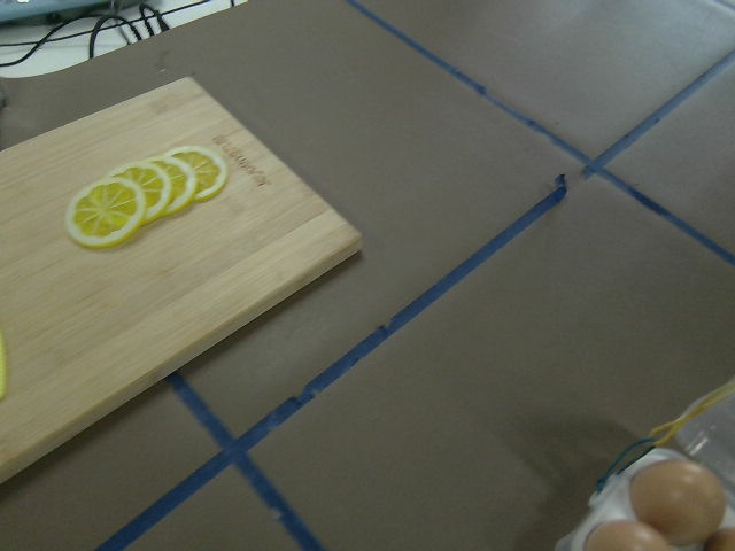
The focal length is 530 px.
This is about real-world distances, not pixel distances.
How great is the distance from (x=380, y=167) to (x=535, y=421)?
24.5 cm

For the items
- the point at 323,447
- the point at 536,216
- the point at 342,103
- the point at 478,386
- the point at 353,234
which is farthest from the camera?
the point at 342,103

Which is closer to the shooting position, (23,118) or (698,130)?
(23,118)

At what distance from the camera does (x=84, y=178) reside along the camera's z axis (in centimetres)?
40.9

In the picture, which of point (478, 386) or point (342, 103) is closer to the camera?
point (478, 386)

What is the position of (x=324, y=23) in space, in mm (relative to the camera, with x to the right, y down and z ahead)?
(-48, -278, 582)

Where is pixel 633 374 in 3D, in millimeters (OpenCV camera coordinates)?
(185, 67, 373)

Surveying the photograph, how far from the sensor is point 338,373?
356mm

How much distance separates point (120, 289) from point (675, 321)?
400mm

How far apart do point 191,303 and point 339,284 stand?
10.5cm

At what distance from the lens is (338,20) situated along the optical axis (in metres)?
0.588

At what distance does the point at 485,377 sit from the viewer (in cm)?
36.3

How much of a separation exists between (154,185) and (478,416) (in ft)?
0.934

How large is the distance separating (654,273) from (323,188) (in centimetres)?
27.5

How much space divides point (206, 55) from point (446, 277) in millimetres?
338

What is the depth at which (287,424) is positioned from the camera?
33.5cm

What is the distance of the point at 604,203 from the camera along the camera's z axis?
1.519 feet

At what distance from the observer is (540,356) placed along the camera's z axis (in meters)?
0.375

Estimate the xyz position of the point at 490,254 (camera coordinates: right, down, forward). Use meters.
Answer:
(0.097, -0.019, 0.423)

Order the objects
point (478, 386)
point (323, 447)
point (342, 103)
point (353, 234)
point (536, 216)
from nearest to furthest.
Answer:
point (323, 447), point (478, 386), point (353, 234), point (536, 216), point (342, 103)

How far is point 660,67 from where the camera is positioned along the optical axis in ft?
1.926

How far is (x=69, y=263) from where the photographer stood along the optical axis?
0.366 meters

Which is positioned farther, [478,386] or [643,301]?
[643,301]
